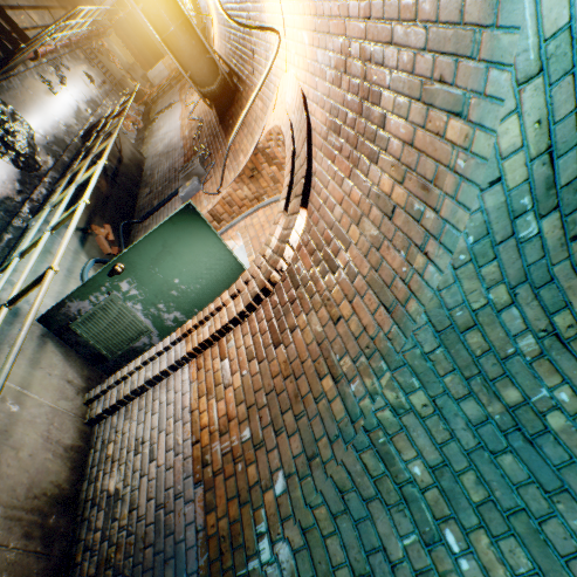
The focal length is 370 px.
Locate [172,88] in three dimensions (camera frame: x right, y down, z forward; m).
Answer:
(-5.22, -8.89, 17.25)

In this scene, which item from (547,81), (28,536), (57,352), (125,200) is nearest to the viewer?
(547,81)

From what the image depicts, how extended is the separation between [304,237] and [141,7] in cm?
436

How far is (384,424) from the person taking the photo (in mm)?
1894

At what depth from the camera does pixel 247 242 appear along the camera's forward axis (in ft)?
14.9

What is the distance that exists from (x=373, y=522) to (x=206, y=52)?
20.6 ft

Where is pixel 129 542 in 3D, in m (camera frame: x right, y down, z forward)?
(-1.14, 1.81, 2.52)

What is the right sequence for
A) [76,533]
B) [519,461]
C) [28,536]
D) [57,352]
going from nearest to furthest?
[519,461], [28,536], [76,533], [57,352]

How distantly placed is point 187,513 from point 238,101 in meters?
6.47

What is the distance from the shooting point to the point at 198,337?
3.45m

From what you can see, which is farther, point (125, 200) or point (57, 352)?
point (125, 200)

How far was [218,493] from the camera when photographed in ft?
7.77

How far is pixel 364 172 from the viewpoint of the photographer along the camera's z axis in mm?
2321

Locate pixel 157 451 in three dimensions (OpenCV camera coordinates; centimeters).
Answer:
(-108, 134, 295)

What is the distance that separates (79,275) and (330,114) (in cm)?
395

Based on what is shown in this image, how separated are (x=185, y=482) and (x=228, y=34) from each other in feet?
27.9

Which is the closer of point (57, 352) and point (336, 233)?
point (336, 233)

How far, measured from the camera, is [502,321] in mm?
1760

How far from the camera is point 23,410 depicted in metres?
3.16

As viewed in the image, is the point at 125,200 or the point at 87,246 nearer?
the point at 87,246

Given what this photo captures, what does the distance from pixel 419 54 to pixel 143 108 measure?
59.2 ft

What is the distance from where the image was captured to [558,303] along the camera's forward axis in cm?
173

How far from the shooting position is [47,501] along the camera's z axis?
2.86 m
